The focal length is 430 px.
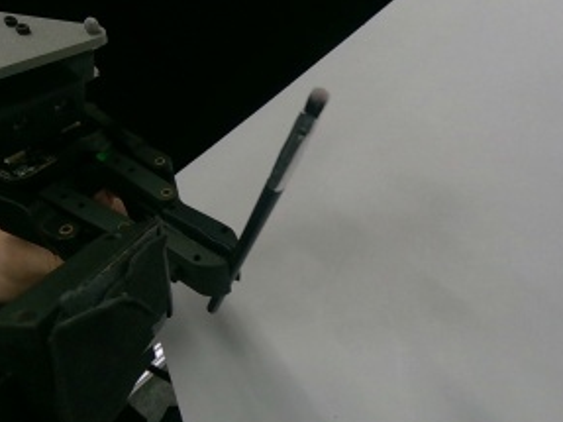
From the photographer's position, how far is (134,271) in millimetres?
80

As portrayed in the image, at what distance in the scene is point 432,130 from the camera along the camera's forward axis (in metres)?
0.32

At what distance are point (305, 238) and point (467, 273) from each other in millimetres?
128

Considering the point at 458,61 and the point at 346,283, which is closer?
the point at 346,283

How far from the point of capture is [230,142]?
498 millimetres

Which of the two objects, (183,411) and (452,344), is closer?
(452,344)

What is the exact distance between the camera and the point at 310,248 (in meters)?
0.31

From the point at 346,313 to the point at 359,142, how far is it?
165 mm

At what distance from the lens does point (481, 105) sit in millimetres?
309

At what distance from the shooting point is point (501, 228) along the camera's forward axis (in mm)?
230

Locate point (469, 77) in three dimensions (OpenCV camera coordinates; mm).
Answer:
(156, -111, 338)

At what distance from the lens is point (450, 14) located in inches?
16.73

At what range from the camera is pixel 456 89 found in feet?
1.11

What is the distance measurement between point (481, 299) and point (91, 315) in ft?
0.64

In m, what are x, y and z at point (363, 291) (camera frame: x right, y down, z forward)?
(0.051, 0.049, 0.256)

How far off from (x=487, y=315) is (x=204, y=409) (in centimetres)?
17.6

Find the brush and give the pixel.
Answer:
(275,187)

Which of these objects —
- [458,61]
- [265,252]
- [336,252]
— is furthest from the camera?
[458,61]
